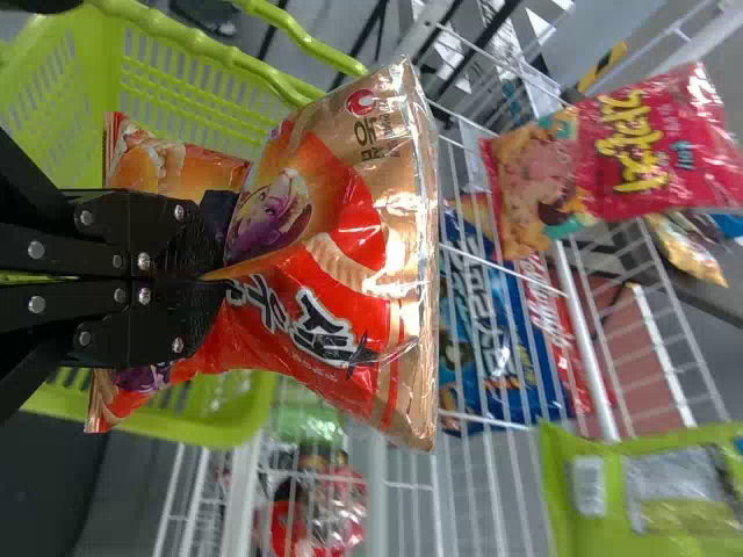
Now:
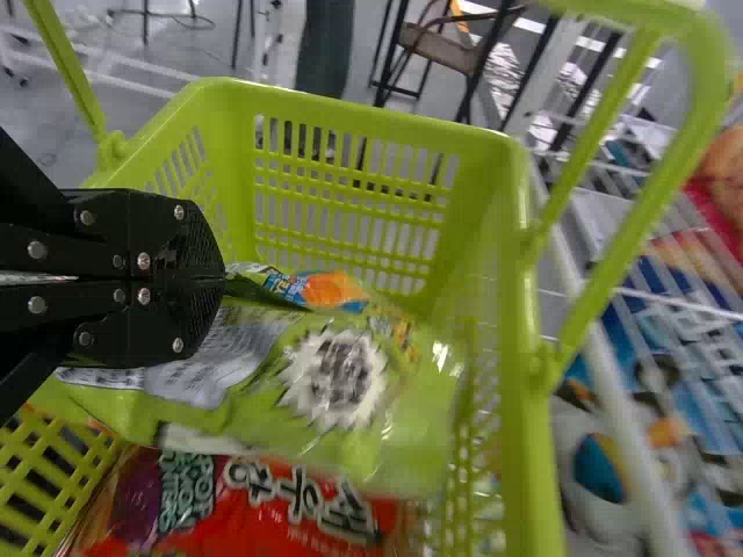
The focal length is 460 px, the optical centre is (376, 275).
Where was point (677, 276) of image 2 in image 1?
[466, 224]
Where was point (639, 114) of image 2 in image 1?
[534, 61]
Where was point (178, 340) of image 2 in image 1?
on the gripper
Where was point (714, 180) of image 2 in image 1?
[501, 162]
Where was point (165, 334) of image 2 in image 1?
on the gripper
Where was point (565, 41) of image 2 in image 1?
[418, 36]
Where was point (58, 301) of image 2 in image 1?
on the gripper
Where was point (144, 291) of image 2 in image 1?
on the gripper
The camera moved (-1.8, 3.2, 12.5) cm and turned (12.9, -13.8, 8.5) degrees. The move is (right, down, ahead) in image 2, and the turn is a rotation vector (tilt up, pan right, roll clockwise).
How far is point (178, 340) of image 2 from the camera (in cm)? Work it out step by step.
Same point in image 1: it moves with the camera, so can't triangulate
Depth ≈ 14.8 cm
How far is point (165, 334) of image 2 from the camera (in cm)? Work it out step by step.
Same point in image 1: it moves with the camera, so can't triangulate
Depth ≈ 14.0 cm
